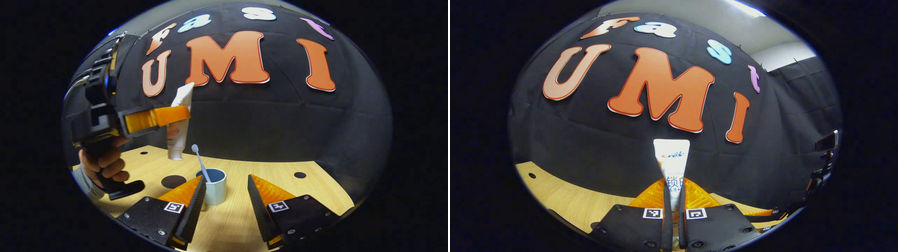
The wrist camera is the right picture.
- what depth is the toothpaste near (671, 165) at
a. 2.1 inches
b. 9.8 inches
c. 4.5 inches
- c
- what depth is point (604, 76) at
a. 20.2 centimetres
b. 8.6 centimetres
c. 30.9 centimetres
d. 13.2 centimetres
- c
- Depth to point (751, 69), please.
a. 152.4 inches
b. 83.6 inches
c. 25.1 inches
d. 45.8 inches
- c
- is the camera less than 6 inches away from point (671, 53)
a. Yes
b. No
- b
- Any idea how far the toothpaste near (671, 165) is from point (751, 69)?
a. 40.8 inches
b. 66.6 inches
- a
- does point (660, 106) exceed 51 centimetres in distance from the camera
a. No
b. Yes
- a
